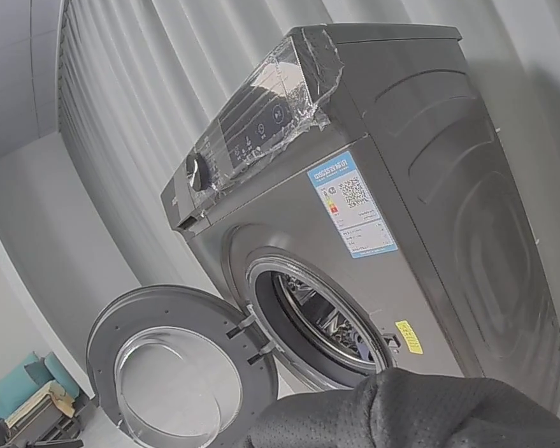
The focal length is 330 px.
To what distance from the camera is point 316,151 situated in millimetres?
333

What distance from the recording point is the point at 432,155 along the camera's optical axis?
368 millimetres

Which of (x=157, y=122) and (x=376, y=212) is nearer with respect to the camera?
(x=376, y=212)

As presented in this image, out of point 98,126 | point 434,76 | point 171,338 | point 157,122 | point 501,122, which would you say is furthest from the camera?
point 98,126

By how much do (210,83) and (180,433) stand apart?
117.2 centimetres

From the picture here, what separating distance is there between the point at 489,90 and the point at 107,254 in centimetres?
430.4

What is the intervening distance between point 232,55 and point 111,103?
1.436m

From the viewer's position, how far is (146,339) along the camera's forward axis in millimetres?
720

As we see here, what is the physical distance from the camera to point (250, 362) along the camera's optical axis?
0.717 m

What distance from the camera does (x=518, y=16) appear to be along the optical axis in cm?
50.5

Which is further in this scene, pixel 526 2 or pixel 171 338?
pixel 171 338

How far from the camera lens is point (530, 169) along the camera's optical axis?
0.599m

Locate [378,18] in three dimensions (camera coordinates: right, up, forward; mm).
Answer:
(206, 510, 720)

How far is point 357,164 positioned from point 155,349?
25.12 inches

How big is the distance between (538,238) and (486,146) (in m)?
0.354

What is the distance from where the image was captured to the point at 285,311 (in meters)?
0.724

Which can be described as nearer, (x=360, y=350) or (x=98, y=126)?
(x=360, y=350)

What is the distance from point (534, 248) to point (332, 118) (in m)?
0.513

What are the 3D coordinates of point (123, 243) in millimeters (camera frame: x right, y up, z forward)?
(-1771, -189, 3781)

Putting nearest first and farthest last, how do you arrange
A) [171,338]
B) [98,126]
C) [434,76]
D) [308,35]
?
[308,35]
[434,76]
[171,338]
[98,126]

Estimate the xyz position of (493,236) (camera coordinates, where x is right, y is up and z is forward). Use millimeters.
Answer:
(309, -15, 416)

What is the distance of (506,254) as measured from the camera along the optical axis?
0.431 metres

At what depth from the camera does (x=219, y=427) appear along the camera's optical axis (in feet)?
2.428
